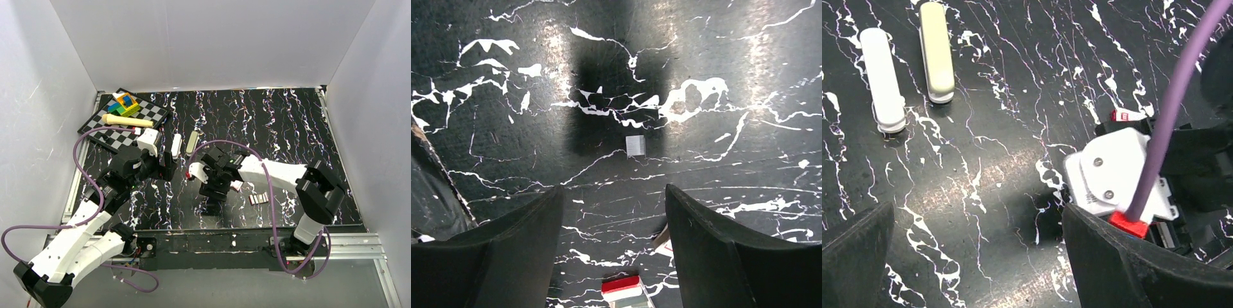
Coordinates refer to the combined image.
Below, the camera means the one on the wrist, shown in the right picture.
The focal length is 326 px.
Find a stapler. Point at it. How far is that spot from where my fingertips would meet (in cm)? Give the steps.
Where the fingertips would meet: at (977, 211), depth ≈ 14.9 cm
Stapler: at (882, 78), depth ≈ 33.3 cm
Forward = object depth − fingertip depth = 33.3 − 14.9 = 18.4 cm
Right of the fingertips ≈ -10.1 cm
Down from the fingertips ≈ -11.3 cm
Total distance = √(forward² + right² + down²) = √(18.4² + (-10.1)² + (-11.3)²) = 23.8 cm
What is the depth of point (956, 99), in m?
0.390
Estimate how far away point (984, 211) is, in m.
0.363
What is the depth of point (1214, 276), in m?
0.068
